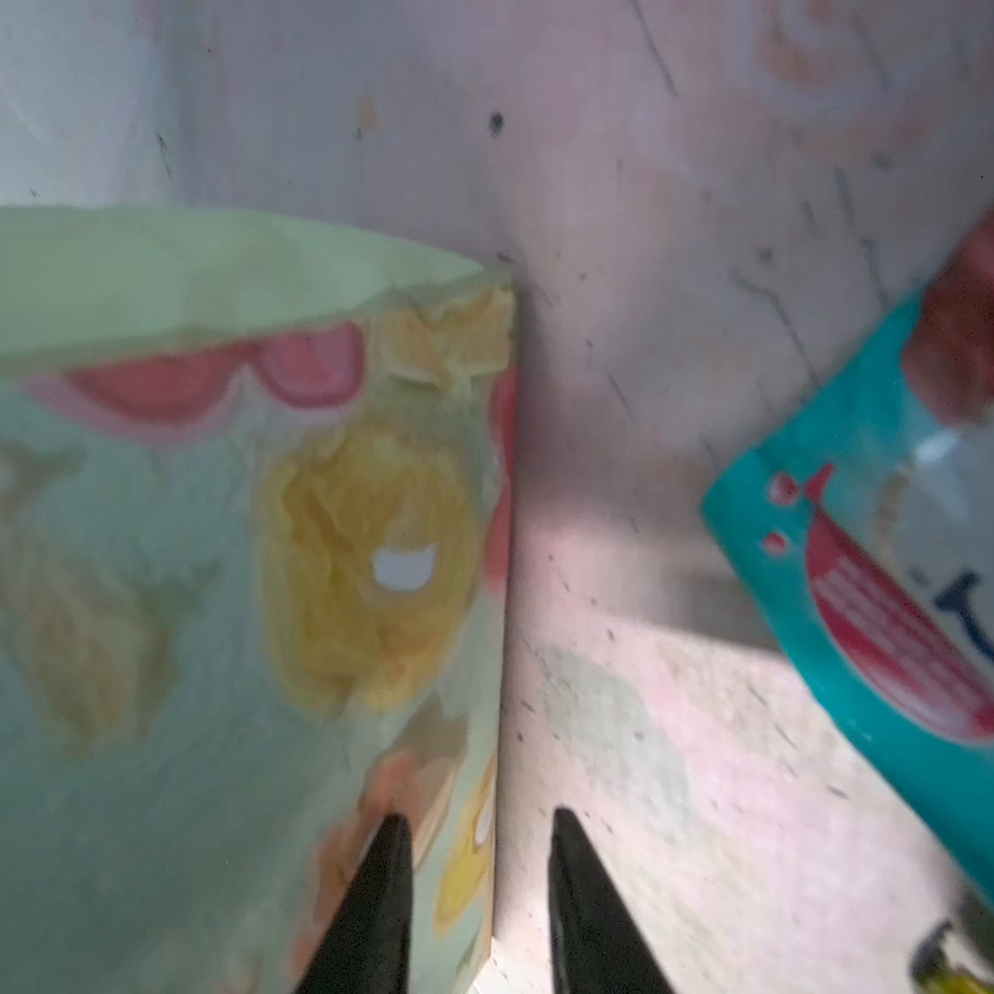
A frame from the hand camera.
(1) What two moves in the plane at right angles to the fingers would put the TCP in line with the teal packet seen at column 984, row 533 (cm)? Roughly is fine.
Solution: 5 cm to the right, then 6 cm up
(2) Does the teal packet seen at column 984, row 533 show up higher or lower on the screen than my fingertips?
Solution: higher
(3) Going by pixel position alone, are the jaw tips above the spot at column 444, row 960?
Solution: yes
